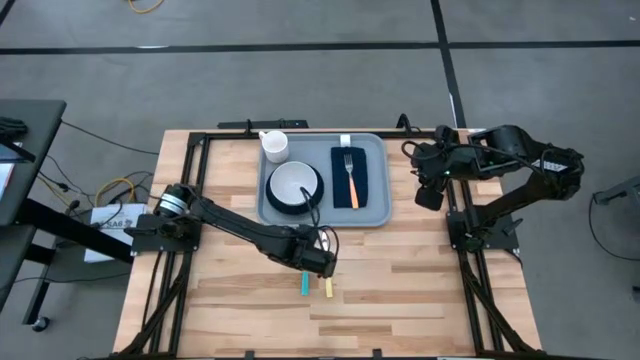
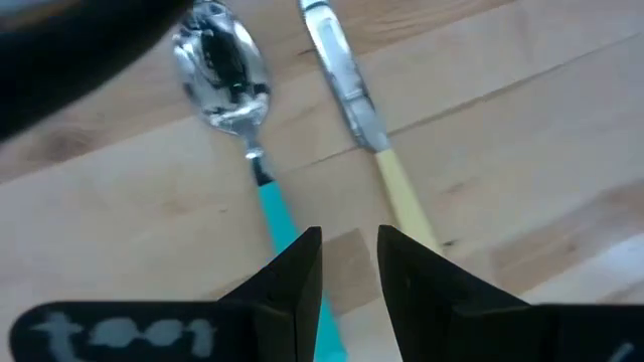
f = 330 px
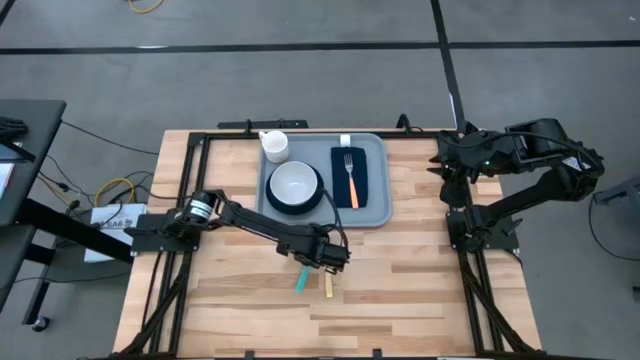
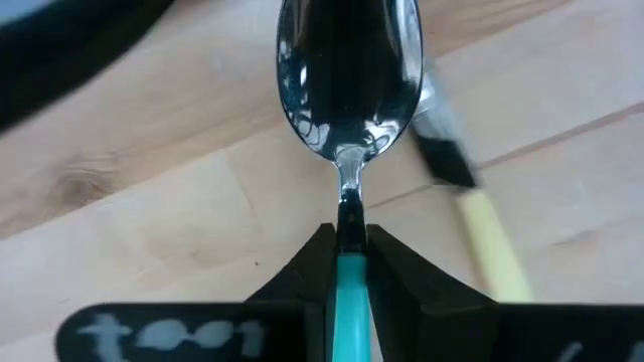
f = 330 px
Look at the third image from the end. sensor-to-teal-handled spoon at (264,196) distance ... 0.16 m
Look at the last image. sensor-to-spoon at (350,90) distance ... 0.09 m
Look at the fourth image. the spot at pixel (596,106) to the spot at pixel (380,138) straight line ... 0.09 m
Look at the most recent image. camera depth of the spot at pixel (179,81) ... 0.12 m
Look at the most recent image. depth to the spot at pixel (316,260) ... 0.08 m
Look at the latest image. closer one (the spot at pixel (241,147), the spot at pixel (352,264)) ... The spot at pixel (352,264)
